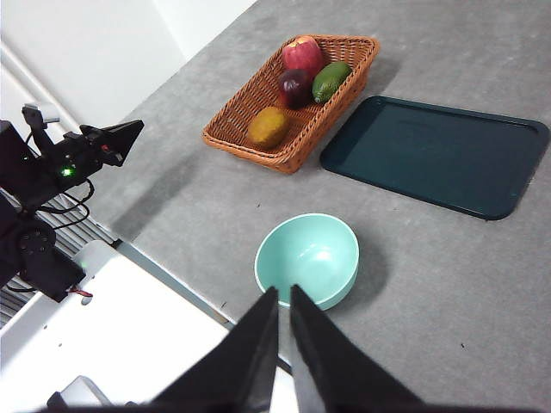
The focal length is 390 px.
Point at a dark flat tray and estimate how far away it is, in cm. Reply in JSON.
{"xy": [436, 155], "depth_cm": 51.9}
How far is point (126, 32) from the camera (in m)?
1.421
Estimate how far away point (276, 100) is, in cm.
70.1
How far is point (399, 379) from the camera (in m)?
0.374
